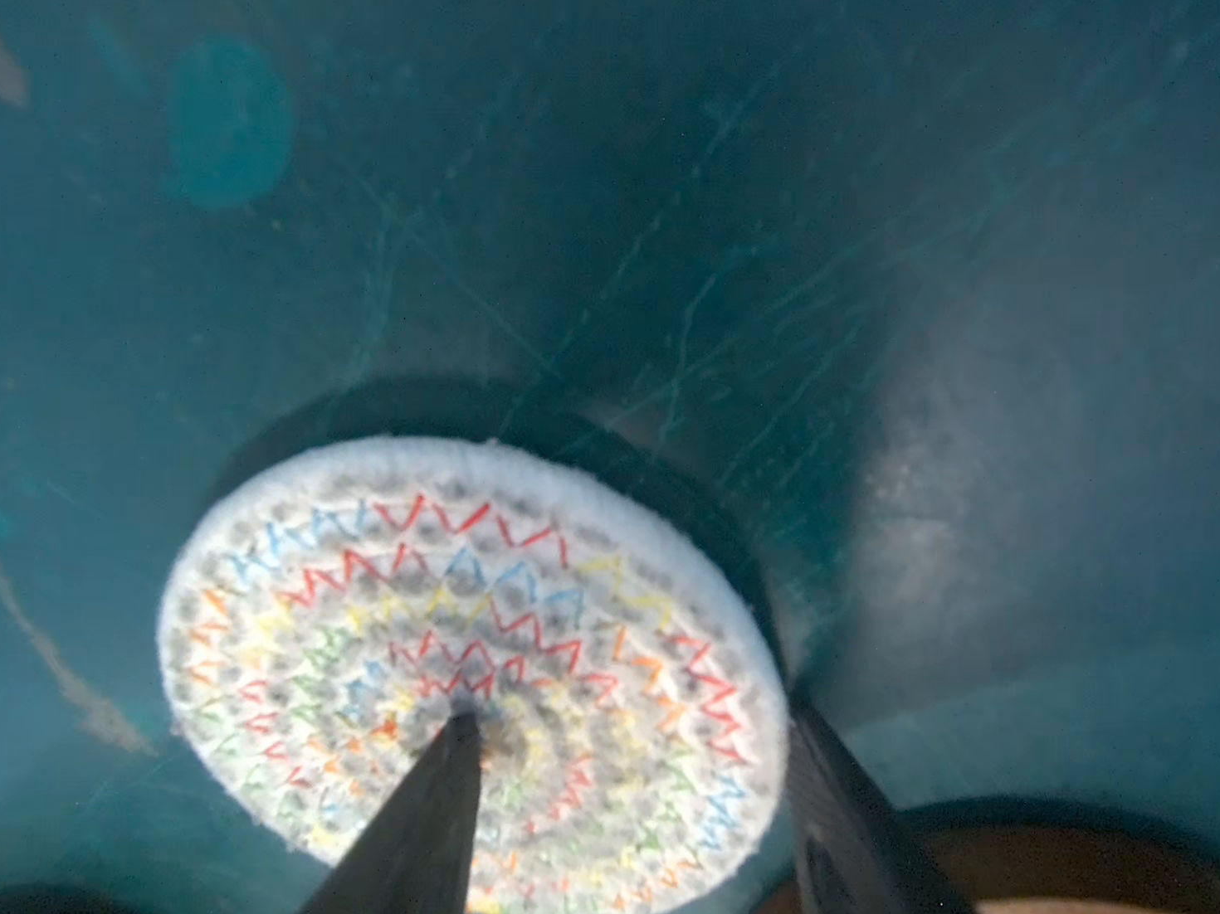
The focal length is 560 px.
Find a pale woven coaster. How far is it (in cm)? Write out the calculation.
Pixel: (399, 582)
Edge pixels: (171, 573), (781, 774)
Size in pixels = √((781 − 171)² + (774 − 573)²) = 642 px
Actual size ≈ 9.9 cm
Distance = focal length × actual size ÷ size in pixels = 560 × 9.9 ÷ 642 = 8.6 cm
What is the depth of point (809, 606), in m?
0.09
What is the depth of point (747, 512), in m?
0.08
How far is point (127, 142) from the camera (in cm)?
6.9
